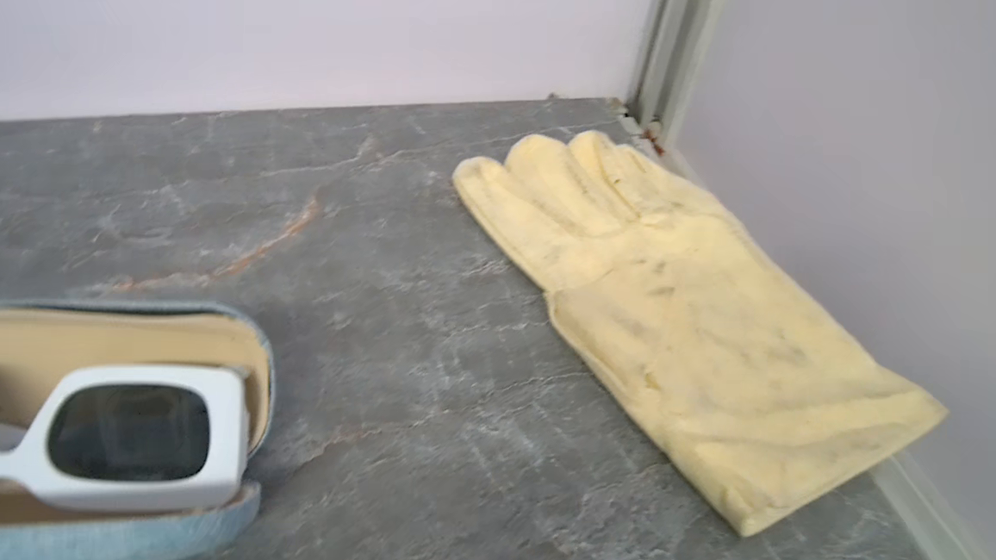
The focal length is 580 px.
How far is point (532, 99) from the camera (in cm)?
43.0
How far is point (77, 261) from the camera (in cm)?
29.8
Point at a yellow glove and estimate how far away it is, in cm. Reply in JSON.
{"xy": [701, 314], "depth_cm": 28.2}
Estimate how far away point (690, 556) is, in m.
0.217
